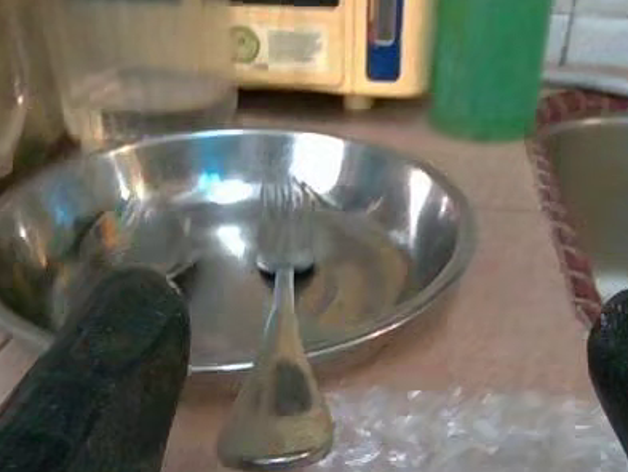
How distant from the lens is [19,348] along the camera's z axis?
0.21m

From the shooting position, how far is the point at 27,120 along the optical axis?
304 mm

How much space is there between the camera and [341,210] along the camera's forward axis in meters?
0.27

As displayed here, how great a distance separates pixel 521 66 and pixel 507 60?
0.034 ft

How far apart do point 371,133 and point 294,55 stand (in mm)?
60

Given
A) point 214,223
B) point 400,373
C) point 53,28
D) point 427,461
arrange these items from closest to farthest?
point 427,461 → point 400,373 → point 214,223 → point 53,28

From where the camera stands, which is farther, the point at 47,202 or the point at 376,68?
the point at 376,68

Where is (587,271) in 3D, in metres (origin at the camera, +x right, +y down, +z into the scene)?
(0.108, 0.014, 0.248)

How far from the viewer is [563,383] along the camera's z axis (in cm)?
18.9

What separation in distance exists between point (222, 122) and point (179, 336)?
0.877ft

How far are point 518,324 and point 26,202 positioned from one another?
0.18 m

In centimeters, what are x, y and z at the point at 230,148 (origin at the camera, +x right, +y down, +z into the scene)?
(-3.5, -3.7, 27.9)

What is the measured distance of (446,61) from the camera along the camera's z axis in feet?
1.15

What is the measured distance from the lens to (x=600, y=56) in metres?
0.50

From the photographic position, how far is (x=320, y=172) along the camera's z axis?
0.27m

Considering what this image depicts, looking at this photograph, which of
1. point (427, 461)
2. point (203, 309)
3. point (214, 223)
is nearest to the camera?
point (427, 461)

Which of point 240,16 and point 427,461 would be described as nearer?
point 427,461

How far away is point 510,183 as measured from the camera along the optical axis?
0.32m

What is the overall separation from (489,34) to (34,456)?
32.1cm

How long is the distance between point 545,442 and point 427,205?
11.2 centimetres

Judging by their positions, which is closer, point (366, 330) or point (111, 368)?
point (111, 368)

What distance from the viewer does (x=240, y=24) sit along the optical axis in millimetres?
359

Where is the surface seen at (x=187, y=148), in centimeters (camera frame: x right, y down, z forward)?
(-5.3, -3.6, 27.6)
